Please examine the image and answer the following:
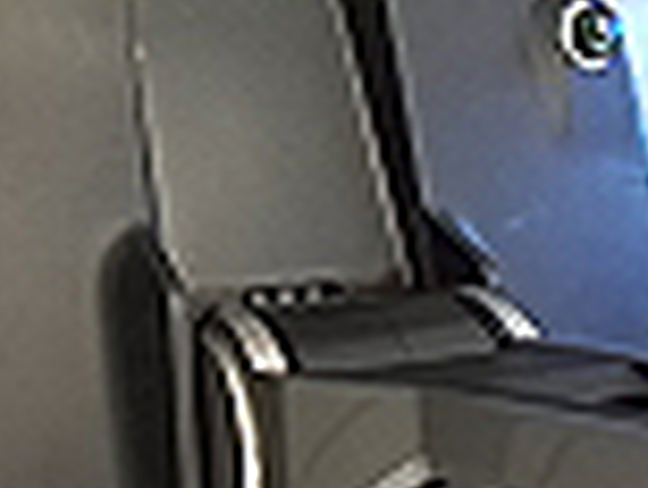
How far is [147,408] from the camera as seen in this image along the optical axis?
396mm

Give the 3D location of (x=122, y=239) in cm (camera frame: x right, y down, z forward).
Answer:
(-11.6, -0.2, 42.5)

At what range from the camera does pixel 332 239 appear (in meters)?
0.53

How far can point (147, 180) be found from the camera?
0.45 metres

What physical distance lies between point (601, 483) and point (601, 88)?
45.8 cm

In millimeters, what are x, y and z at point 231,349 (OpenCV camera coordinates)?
(-46, 51, 370)

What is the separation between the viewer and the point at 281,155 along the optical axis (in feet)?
1.72

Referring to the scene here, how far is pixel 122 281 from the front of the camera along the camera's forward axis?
0.42m

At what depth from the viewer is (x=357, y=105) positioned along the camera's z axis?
1.850ft

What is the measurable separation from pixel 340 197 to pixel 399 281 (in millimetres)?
71

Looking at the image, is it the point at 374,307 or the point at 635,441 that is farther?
the point at 374,307

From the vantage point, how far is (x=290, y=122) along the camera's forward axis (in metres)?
0.54

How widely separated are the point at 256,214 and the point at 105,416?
0.17m

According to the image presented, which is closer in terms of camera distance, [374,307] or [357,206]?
[374,307]

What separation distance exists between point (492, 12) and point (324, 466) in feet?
1.30

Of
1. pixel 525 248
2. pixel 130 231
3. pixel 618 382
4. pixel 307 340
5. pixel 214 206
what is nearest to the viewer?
pixel 618 382

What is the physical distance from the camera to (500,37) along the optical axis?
1.951ft

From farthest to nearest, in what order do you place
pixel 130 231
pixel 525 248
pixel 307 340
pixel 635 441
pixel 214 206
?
1. pixel 525 248
2. pixel 214 206
3. pixel 130 231
4. pixel 307 340
5. pixel 635 441

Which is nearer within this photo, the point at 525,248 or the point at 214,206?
the point at 214,206

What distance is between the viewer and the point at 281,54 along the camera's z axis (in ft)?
1.80

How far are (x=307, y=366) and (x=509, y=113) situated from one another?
0.989ft

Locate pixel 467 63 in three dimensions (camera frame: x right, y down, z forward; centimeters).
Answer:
(10.2, -13.2, 57.5)

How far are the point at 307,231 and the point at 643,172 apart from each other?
0.29 metres
